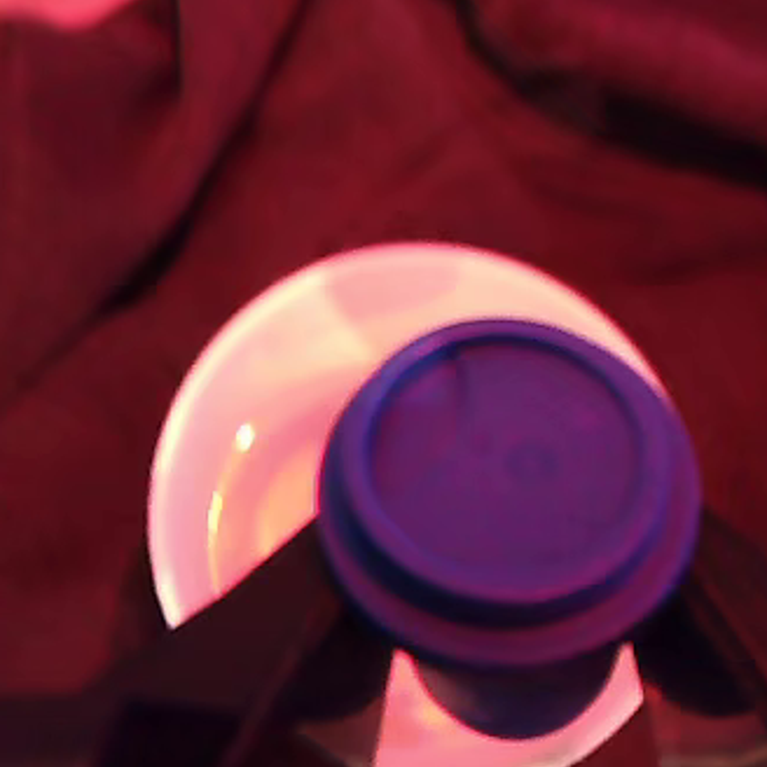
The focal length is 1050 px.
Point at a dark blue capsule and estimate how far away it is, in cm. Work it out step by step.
Pixel: (508, 485)
Edges: (358, 393), (643, 621)
Size in the image = √((643 - 358)² + (621 - 393)²) = 365 px
Physical size ≈ 3.1 cm
Distance from the camera = focal length × physical size / size in the image = 1050 × 3.1 / 365 = 8.9 cm
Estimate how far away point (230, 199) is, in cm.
25.9
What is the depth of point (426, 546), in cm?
8.5
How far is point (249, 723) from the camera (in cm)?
7.3
